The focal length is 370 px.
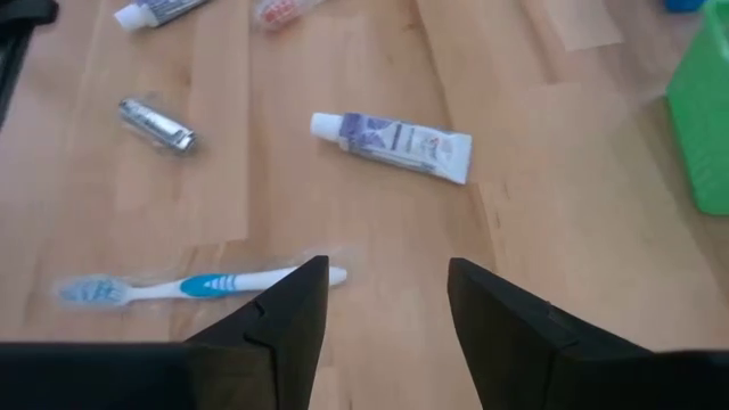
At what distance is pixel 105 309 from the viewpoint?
215mm

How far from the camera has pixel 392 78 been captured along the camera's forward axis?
0.869 ft

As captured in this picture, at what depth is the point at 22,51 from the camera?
0.313 meters

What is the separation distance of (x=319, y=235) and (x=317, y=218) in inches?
0.44

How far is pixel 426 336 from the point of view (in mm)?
194

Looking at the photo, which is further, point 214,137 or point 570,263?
point 214,137

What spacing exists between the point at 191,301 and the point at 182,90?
161 mm

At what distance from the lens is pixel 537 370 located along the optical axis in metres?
0.062

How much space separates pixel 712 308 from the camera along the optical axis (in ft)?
0.612

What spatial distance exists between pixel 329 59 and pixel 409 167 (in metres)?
0.113

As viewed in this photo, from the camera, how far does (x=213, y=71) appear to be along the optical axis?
0.930ft

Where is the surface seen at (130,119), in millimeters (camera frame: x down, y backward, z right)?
(-63, -264, -166)

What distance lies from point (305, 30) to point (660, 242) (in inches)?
10.94

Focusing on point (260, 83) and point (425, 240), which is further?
point (260, 83)

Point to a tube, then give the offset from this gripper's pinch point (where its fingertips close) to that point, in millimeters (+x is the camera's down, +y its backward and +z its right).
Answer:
(392, 145), offset (-56, -116, 8)

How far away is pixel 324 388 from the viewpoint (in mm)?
188

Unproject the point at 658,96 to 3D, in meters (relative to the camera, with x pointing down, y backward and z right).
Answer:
(-0.072, -0.239, 0.195)

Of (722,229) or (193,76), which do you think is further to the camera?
(193,76)
